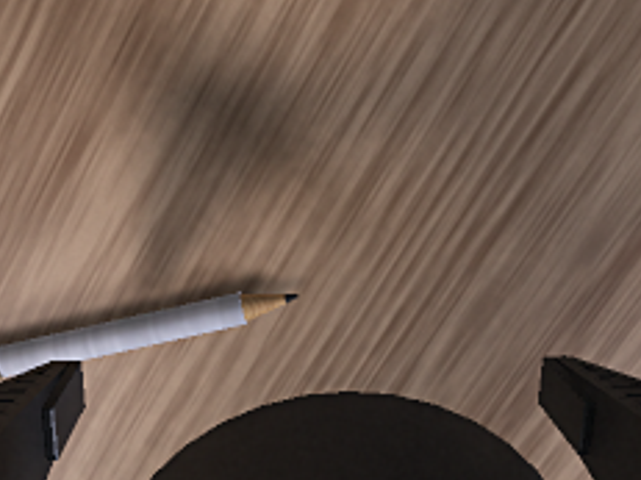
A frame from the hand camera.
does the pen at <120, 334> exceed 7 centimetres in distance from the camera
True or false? True
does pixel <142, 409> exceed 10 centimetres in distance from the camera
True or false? True
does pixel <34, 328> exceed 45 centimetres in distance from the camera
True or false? False
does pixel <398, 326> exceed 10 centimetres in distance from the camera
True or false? True
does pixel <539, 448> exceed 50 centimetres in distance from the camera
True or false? False
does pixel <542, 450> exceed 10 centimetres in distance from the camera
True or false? True
